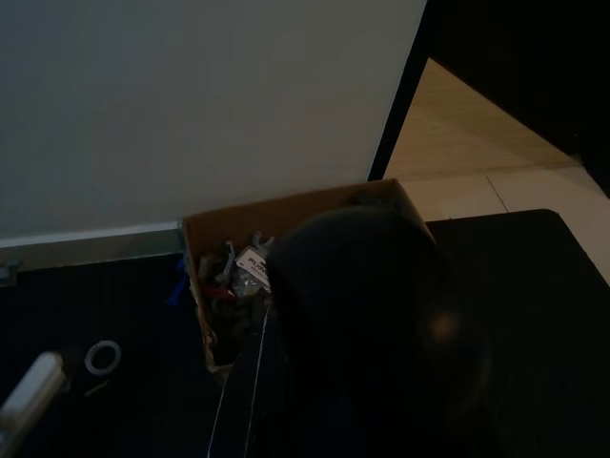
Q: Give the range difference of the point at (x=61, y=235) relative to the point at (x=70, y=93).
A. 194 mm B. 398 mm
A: A
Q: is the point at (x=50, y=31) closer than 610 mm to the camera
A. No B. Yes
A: B
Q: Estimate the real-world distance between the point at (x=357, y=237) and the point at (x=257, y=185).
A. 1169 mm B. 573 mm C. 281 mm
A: B
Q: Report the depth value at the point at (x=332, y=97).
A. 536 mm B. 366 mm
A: A
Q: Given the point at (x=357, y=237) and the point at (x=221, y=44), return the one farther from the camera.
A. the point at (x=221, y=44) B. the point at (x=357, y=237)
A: A
